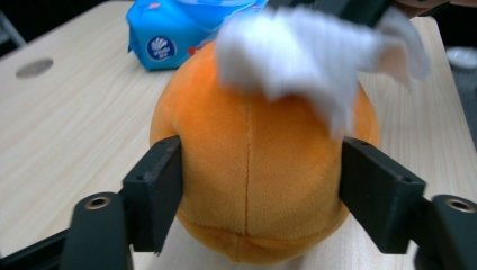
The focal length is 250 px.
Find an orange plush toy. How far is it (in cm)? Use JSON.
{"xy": [262, 207], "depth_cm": 8.2}
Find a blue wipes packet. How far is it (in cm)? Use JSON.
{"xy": [174, 25], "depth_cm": 26.6}
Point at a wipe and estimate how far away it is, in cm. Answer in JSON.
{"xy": [287, 66], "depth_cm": 7.9}
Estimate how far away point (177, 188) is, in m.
0.084
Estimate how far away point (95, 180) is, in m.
0.205
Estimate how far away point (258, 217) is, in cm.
8.3
